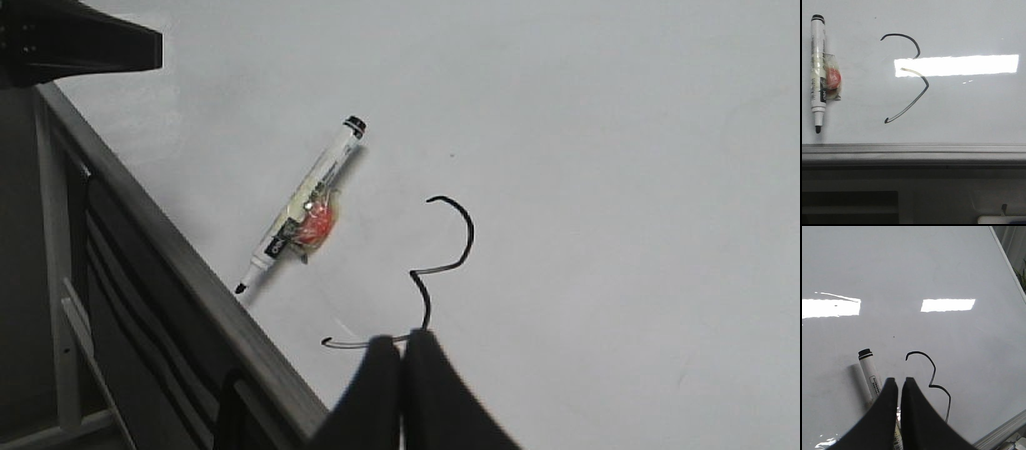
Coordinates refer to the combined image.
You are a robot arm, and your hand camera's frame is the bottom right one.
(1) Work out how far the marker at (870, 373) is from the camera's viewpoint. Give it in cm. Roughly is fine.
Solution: around 23 centimeters
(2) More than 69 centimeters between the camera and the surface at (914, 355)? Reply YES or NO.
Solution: NO
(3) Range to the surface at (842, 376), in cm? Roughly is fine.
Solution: around 24 centimeters
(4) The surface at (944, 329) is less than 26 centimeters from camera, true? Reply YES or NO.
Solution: NO
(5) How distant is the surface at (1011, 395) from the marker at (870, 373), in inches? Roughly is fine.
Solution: around 12 inches
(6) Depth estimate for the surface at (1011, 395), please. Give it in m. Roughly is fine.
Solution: around 0.43 meters
